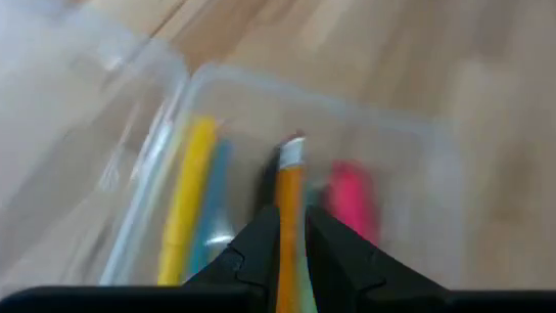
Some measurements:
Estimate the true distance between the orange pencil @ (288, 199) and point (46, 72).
15.3 cm
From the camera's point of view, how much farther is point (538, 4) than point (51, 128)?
11.9 cm
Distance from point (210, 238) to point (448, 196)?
14.1 cm
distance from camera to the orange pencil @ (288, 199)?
15.7 cm
